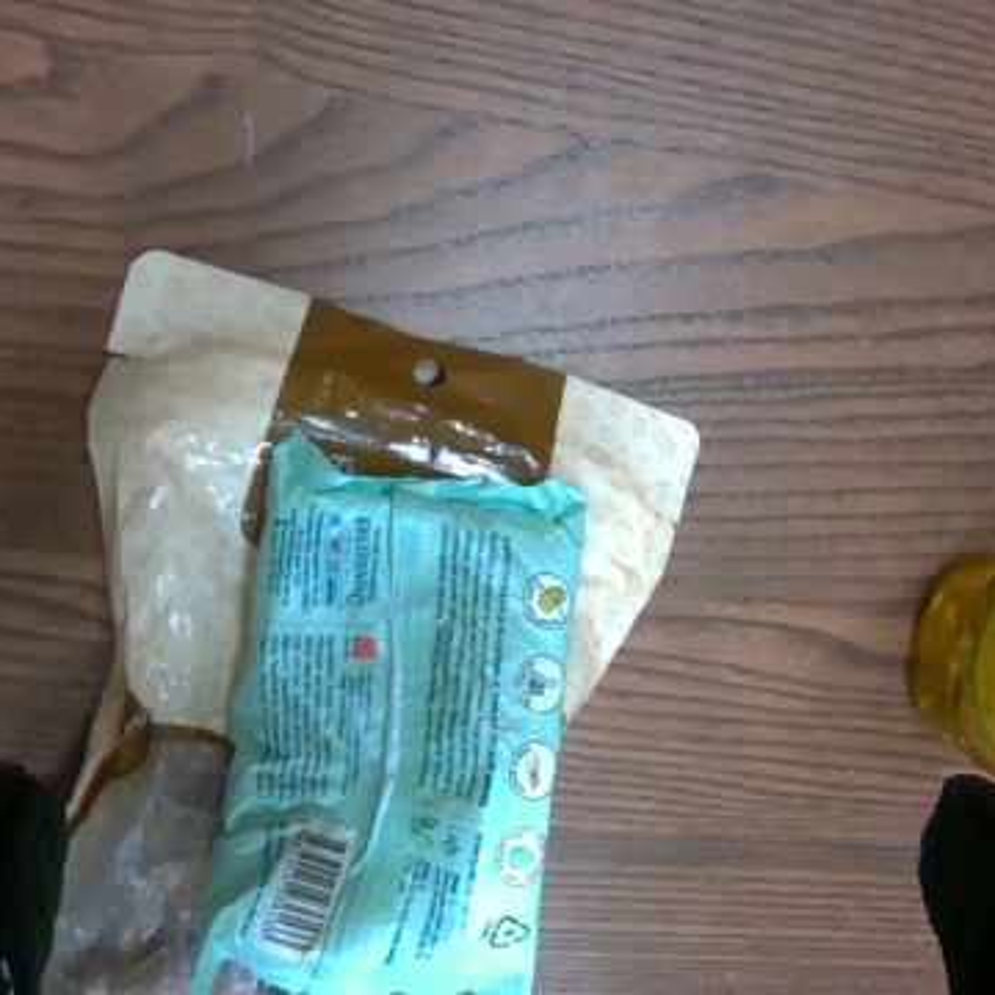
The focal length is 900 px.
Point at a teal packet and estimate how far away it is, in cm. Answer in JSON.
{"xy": [371, 896], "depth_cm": 19.7}
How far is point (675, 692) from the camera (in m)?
0.261
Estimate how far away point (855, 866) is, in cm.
28.1
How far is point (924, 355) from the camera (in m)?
0.259
